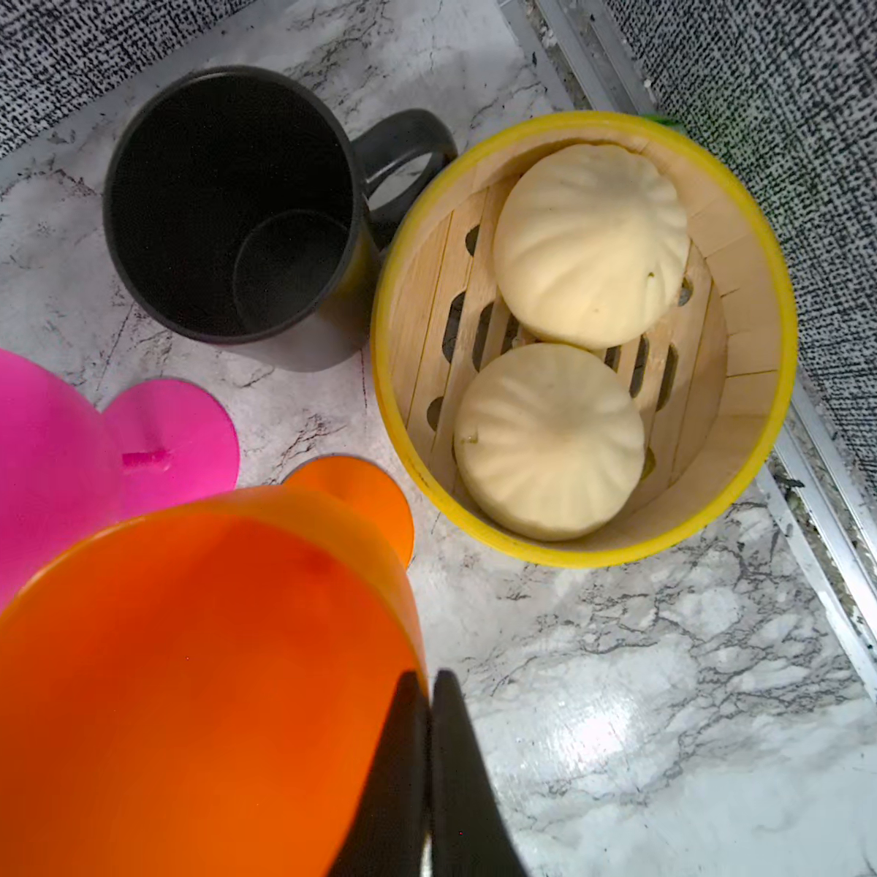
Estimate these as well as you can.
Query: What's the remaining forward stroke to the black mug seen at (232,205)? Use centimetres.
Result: 17cm
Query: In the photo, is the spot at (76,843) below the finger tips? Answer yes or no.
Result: yes
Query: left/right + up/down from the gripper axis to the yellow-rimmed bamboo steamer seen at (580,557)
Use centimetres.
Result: 6cm right, 4cm down
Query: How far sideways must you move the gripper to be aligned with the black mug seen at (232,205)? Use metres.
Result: 0.09m left
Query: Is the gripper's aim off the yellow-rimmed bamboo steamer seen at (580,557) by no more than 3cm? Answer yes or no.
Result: no
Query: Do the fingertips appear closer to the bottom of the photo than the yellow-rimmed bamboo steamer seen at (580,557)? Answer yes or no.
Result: yes
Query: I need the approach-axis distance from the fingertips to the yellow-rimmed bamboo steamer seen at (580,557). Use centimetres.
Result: 8cm
